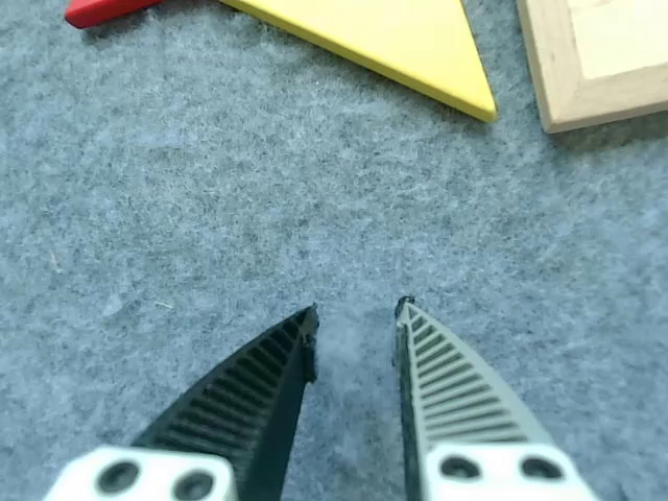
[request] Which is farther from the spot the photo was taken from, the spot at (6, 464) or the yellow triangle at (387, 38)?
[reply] the spot at (6, 464)
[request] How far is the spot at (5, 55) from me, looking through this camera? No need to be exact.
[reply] approximately 159 millimeters
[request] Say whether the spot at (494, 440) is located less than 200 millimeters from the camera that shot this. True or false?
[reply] true
